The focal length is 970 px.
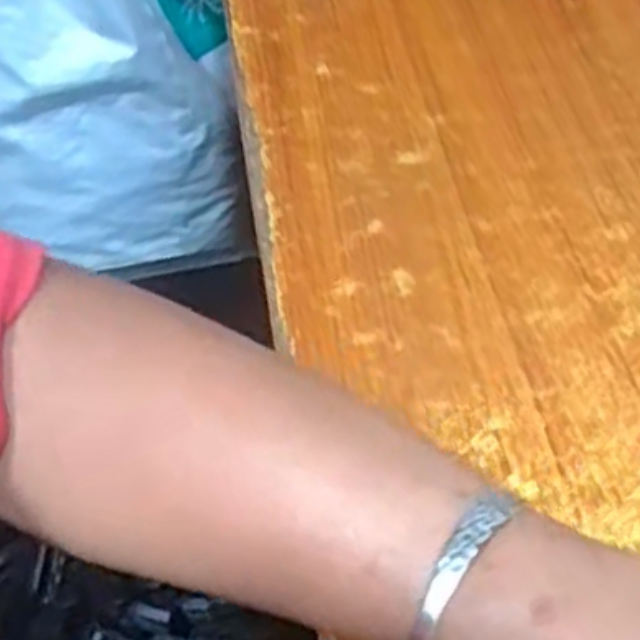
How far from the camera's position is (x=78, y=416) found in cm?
26.9

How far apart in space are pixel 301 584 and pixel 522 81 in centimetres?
31.5

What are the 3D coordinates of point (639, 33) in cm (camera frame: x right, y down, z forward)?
(17.4, -15.6, 51.5)

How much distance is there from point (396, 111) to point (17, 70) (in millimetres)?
434

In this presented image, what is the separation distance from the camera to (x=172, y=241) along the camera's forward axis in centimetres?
90.1

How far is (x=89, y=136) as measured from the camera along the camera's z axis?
32.59 inches

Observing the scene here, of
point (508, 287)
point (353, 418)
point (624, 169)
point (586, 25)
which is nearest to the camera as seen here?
point (353, 418)

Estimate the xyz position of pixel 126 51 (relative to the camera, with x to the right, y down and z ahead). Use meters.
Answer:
(-0.158, -0.218, 0.787)

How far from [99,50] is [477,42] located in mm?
381

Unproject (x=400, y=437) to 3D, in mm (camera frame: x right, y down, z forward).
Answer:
(22, 32, 269)

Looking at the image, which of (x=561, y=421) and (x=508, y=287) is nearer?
(x=561, y=421)

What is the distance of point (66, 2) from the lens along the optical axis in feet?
2.591

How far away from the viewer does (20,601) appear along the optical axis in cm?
75.7

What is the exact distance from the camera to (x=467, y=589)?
0.240 metres

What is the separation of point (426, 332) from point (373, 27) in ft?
0.679

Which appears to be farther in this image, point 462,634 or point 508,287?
point 508,287

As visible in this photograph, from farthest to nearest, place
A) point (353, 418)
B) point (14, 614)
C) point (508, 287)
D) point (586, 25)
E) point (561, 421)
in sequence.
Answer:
1. point (14, 614)
2. point (586, 25)
3. point (508, 287)
4. point (561, 421)
5. point (353, 418)

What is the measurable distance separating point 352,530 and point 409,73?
296 mm

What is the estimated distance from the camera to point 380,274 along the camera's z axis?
15.62 inches

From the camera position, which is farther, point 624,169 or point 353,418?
point 624,169

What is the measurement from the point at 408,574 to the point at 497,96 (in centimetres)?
29.3

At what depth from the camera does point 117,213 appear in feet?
2.843

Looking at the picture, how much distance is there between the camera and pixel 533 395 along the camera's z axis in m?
0.358
